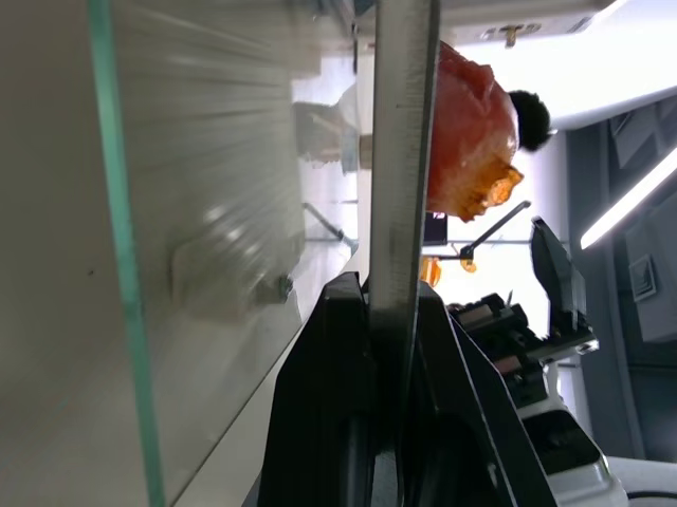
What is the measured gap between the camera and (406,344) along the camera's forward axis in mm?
64

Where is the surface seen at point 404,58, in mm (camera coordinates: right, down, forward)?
(9, -26, 55)

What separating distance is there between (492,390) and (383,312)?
21mm

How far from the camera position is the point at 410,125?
57mm

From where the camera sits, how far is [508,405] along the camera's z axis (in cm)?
6.2

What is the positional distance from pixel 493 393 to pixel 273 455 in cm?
3.4

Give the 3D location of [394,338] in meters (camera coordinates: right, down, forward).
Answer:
(0.009, 0.013, 0.065)

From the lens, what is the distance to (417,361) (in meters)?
0.065

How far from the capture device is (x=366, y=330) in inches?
2.72

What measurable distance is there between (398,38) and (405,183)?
19 millimetres

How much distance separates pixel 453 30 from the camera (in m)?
0.274

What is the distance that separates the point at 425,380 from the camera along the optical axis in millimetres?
61

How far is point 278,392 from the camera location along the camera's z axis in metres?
0.063

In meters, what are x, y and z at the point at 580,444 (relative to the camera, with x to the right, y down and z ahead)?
(0.111, 0.086, 0.186)

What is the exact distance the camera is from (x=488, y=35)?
0.909 feet
